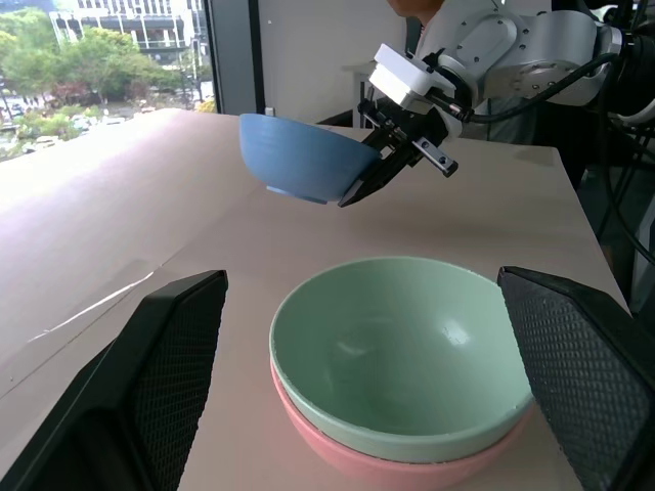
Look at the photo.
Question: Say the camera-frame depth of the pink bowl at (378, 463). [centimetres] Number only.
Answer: 16.2

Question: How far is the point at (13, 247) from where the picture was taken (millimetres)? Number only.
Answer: 406

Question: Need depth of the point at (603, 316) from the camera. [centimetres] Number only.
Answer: 6.8

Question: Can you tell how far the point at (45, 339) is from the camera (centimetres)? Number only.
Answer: 29.6

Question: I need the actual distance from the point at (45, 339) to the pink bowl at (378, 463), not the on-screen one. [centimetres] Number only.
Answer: 26.7

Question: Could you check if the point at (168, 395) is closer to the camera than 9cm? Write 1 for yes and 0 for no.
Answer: 1

